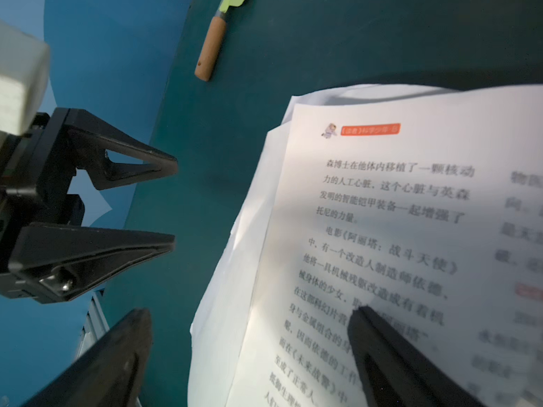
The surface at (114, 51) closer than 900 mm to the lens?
Yep.
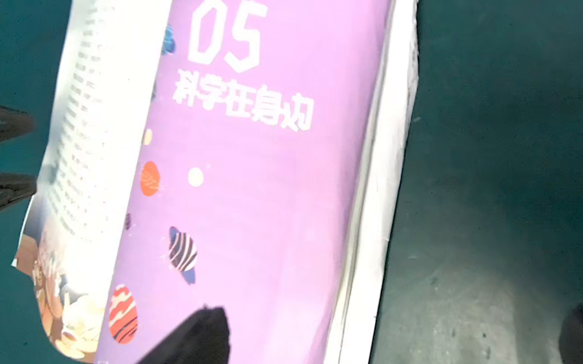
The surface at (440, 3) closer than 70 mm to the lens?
Nope.
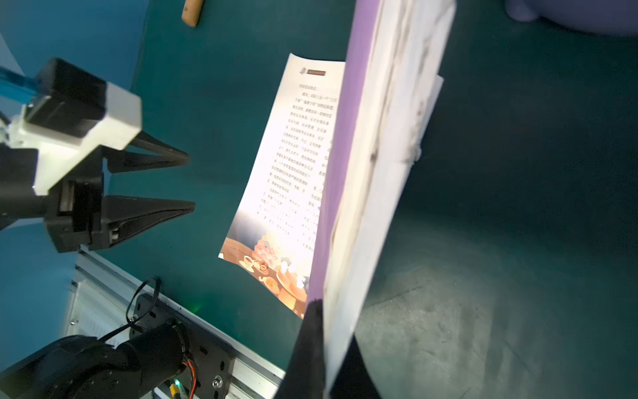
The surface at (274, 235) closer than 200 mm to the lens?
Nope.
